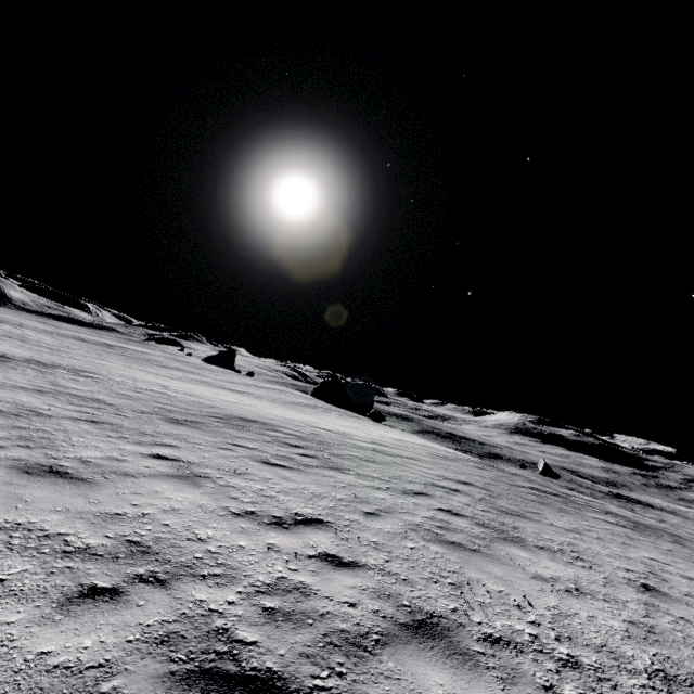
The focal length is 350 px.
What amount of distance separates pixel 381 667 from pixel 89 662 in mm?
1917

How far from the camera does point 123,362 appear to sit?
34562 millimetres

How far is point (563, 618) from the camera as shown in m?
3.93

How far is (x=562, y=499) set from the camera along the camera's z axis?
15.1 meters

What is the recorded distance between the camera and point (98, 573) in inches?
112

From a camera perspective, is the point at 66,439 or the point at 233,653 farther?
the point at 66,439

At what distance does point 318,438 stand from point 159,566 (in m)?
10.5

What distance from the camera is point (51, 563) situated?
2.83 meters

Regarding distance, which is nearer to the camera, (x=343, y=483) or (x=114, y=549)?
(x=114, y=549)

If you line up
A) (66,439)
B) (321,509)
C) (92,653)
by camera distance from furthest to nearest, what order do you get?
(66,439), (321,509), (92,653)

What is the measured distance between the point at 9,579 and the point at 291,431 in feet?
37.4

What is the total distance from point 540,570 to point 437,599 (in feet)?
8.54

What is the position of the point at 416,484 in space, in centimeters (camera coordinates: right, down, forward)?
(187, 366, 927)

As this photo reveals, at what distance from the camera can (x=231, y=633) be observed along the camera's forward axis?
2.54m

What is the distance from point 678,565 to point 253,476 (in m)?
10.4

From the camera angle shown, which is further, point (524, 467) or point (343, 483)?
point (524, 467)

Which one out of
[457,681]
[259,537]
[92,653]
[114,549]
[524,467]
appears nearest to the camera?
[92,653]

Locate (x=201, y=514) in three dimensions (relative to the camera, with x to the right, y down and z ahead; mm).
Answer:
(-1836, 2109, 4367)

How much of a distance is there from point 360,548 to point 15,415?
7401mm

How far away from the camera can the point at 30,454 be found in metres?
5.05

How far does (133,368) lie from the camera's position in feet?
103

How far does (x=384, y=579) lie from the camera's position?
3.84 metres

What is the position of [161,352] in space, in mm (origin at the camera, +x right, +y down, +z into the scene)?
(-39559, 1269, 73812)
